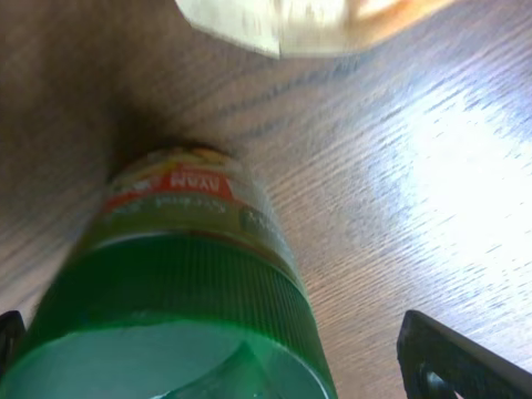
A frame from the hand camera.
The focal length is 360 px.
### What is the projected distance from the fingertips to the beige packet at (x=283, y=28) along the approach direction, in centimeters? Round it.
approx. 2 cm

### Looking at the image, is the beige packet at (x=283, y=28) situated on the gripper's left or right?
right

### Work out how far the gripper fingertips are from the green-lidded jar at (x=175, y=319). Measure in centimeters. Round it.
approx. 4 cm

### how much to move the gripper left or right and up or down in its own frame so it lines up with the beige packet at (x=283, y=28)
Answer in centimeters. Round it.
2 cm right; 7 cm up

